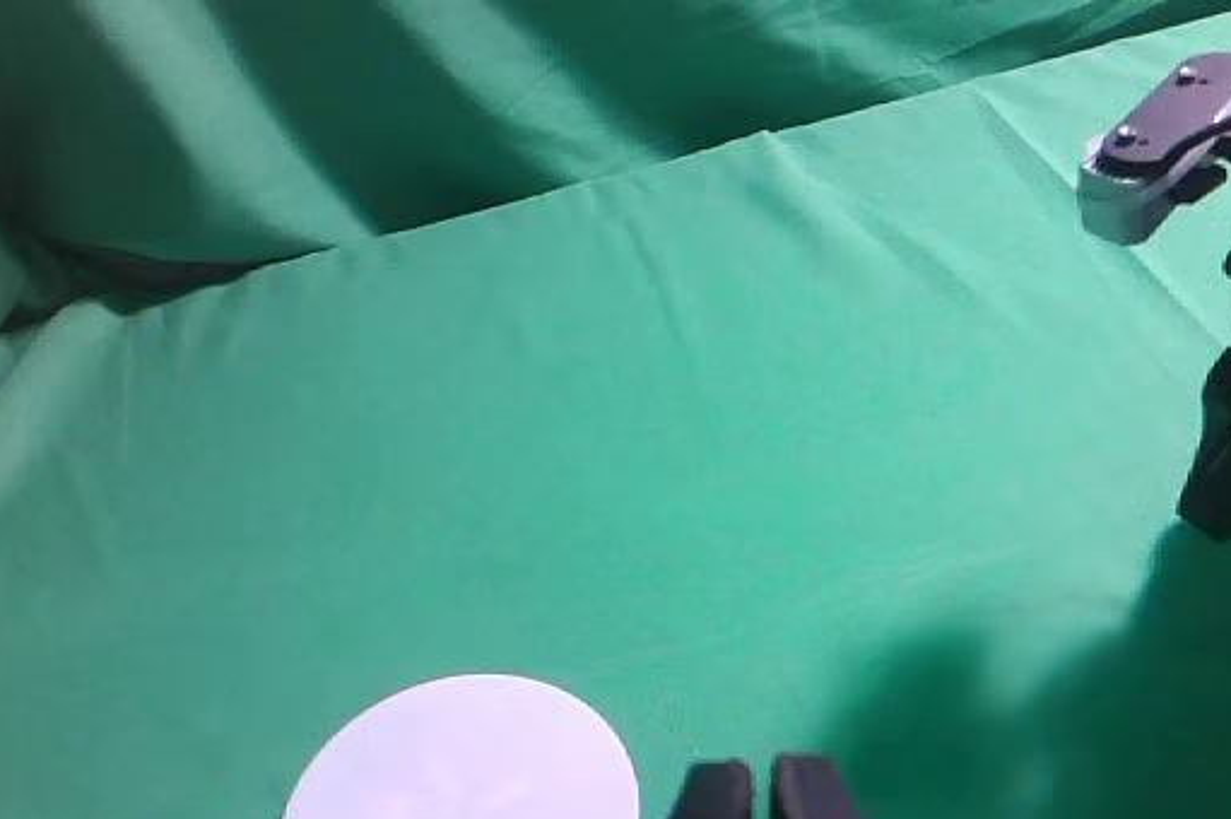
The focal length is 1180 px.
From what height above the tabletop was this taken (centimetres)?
35.1cm
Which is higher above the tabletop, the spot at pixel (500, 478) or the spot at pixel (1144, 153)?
the spot at pixel (1144, 153)
